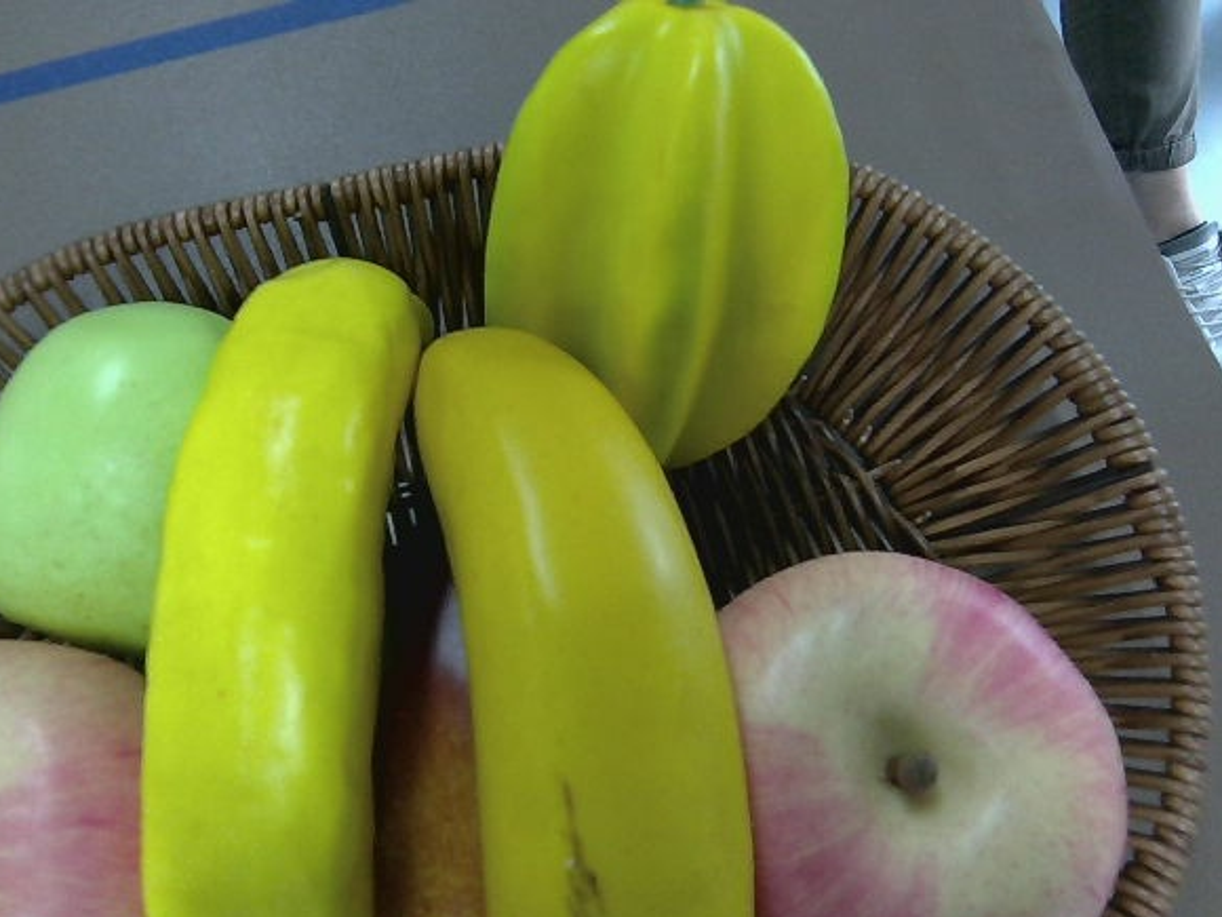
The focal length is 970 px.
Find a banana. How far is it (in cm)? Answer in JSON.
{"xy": [607, 736], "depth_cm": 14.2}
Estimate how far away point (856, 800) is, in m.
0.157
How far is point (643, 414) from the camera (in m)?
0.195
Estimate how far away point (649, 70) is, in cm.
17.2
